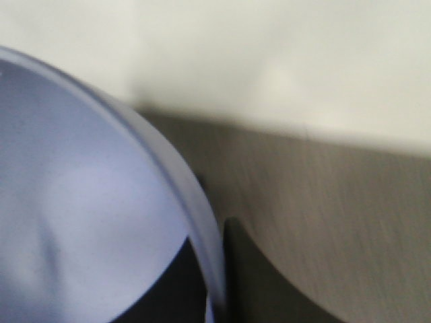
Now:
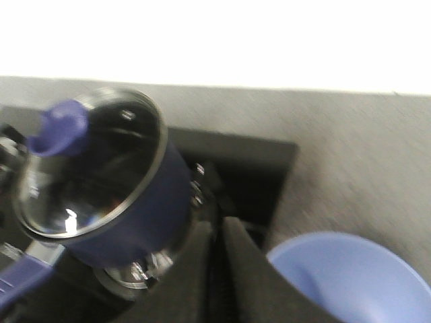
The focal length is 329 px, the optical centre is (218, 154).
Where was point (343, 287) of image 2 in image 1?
out of view
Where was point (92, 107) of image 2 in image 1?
out of view
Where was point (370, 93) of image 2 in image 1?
[285, 119]
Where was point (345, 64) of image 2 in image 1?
[261, 88]
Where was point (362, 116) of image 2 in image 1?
[276, 145]
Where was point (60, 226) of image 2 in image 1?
out of view
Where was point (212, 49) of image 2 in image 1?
[115, 53]
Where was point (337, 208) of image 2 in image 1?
hidden
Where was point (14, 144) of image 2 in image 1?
out of view
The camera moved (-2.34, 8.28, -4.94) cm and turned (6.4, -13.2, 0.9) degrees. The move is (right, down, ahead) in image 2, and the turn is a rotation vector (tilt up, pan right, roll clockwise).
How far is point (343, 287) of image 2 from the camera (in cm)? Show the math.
In image 1: out of view, so can't triangulate
Depth ~ 31.1 cm
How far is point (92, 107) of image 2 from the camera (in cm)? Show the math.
In image 1: out of view, so can't triangulate
Depth ~ 37.9 cm
